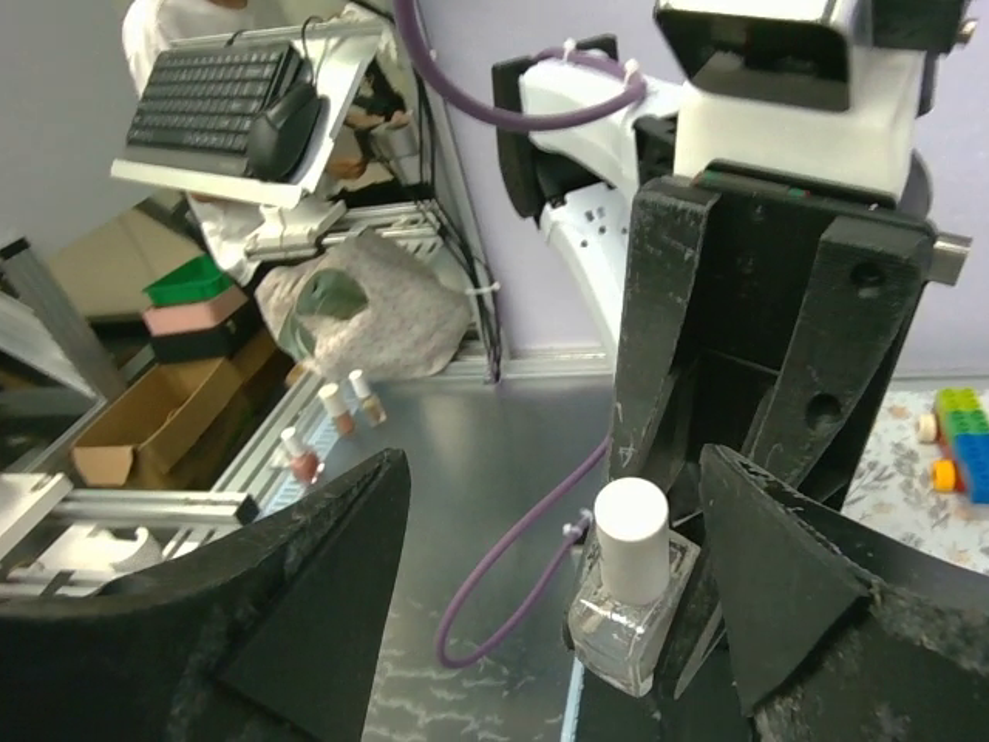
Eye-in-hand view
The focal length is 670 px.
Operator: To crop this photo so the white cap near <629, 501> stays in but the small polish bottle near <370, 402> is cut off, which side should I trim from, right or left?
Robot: Left.
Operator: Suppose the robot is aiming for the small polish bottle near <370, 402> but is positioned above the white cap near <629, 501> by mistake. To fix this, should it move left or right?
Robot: Left.
